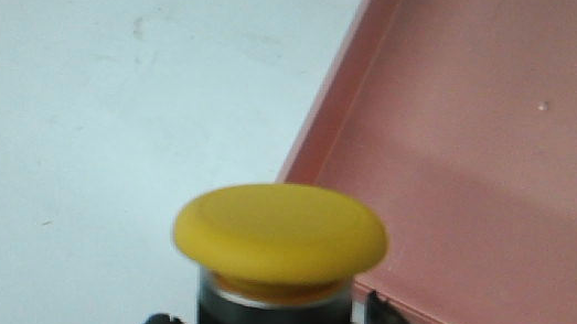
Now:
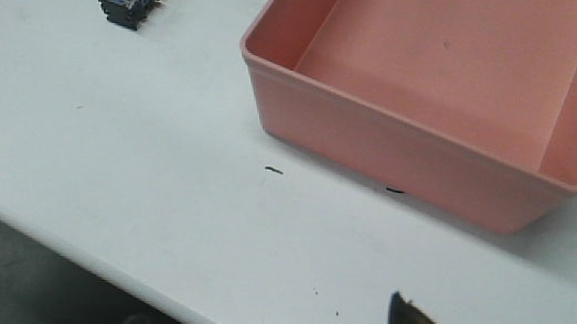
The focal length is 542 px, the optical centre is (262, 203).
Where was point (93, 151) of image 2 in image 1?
[69, 291]
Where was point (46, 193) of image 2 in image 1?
out of view
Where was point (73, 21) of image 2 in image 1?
[17, 82]
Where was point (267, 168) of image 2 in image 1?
hidden
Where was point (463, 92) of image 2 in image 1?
[569, 181]
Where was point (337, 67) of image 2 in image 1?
[387, 147]
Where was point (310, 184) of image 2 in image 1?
out of view
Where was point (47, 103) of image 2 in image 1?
[2, 218]
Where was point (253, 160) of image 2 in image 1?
hidden
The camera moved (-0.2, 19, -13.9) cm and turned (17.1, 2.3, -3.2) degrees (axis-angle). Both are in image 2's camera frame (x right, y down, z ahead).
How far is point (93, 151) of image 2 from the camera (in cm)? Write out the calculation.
In image 1: (69, 291)
Lens distortion: small
With the camera's turn undone = (69, 291) rotated by (-17.1, -2.3, 3.2) degrees = (13, 461)
Disparity in y = 461 - 151 = 310 px
Pixels from centre = 461 - 203 = 258 px
Depth = (focal length × move down - pixels from centre × move ahead) / disparity = (542 × 19 - 258 × (-13.9)) / 310 = (10298 - (-3586.2)) / 310 = 13884.2 / 310 = 44.8 cm
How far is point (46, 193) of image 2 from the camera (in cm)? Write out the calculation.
In image 1: out of view, so can't triangulate
Depth by eye ≈ 43.4 cm
